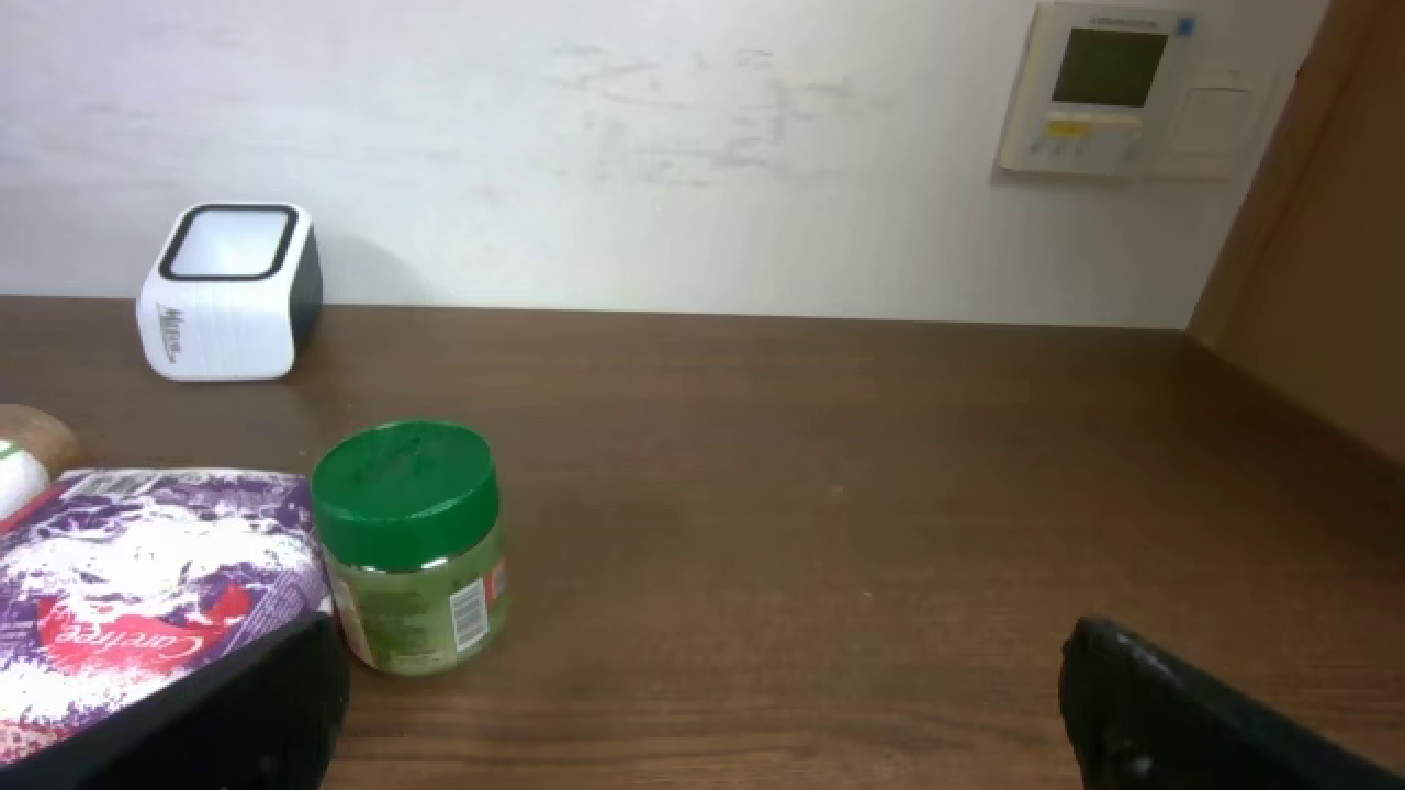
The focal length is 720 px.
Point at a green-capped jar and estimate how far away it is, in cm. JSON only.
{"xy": [407, 479], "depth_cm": 26.5}
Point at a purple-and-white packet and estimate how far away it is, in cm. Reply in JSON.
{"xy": [159, 558], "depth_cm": 25.0}
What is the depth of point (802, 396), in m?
0.523
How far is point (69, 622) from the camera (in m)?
0.223
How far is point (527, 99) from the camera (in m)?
0.544
